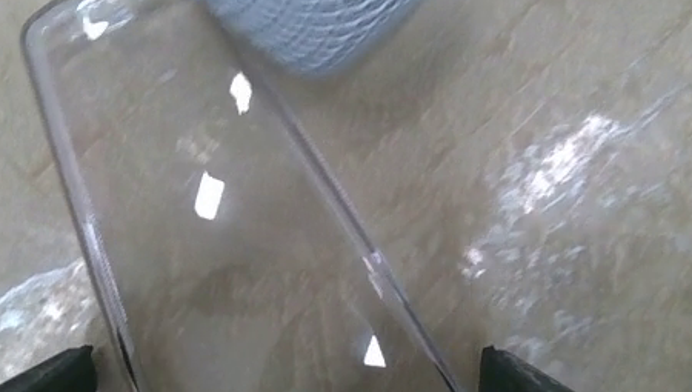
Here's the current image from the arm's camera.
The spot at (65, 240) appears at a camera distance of 14 cm.
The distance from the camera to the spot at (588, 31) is 15 cm.
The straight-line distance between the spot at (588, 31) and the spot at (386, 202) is 6 cm.
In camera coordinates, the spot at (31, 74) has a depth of 14 cm.
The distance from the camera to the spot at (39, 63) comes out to 14 cm.
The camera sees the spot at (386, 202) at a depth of 15 cm.
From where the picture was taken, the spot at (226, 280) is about 15 cm away.
